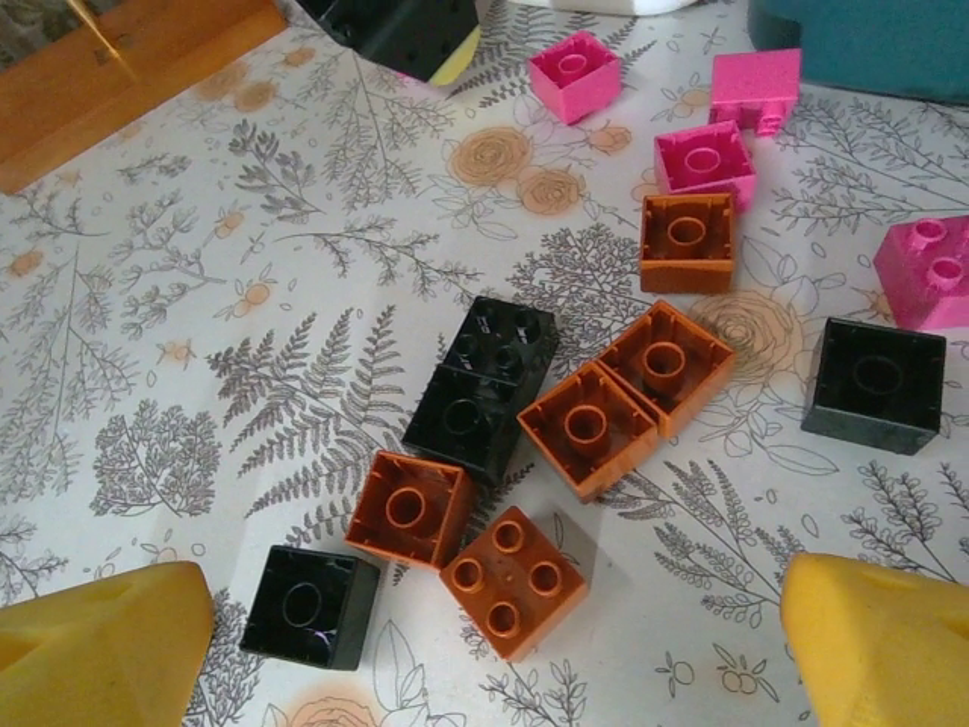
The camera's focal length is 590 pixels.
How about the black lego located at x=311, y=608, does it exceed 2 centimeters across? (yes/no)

yes

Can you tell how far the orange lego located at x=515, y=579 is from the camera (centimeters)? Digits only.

17.1

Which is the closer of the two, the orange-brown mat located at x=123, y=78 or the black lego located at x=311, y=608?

black lego

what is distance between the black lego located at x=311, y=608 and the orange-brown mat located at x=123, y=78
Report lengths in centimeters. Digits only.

37.8

